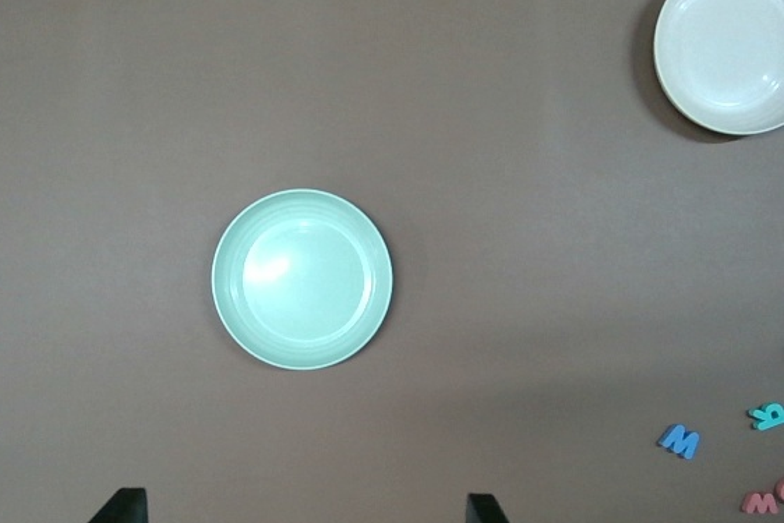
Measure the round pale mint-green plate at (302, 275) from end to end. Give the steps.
Physical span ~ 19.9 cm
Edges: (212, 279), (391, 279)
Span in the image = 391 - 212 = 179 px
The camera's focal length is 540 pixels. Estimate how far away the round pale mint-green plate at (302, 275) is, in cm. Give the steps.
Distance from the camera = focal length * physical span / span in the image = 540 * 19.9 / 179 = 60.0 cm
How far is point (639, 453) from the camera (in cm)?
63.3
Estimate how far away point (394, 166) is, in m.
0.619
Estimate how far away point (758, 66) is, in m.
0.610
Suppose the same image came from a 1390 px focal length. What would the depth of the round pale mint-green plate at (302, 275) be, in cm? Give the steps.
Distance from the camera = focal length * physical span / span in the image = 1390 * 19.9 / 179 = 154.5 cm
